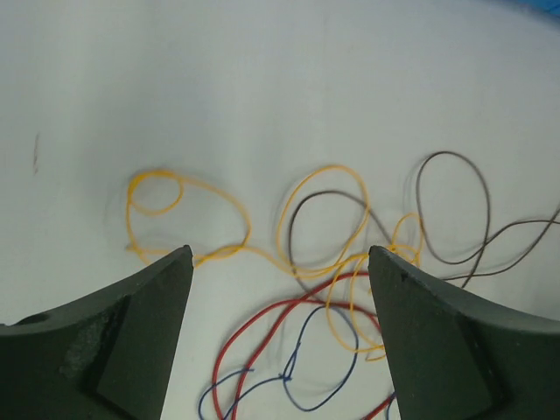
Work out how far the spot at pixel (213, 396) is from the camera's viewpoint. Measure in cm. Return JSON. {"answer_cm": 26.5}
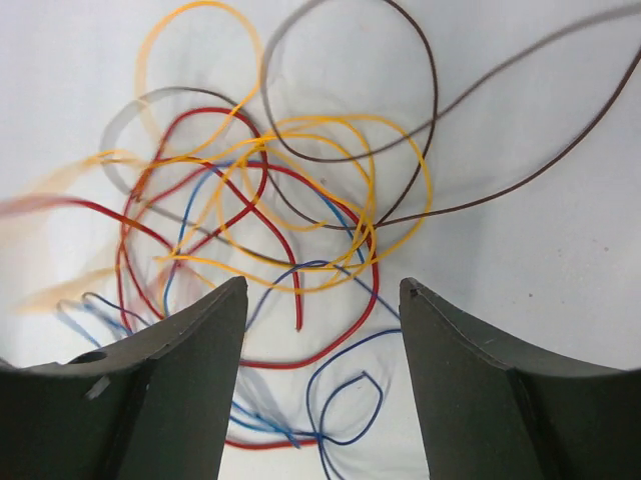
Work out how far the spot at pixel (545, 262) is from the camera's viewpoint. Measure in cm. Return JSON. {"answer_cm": 18.7}
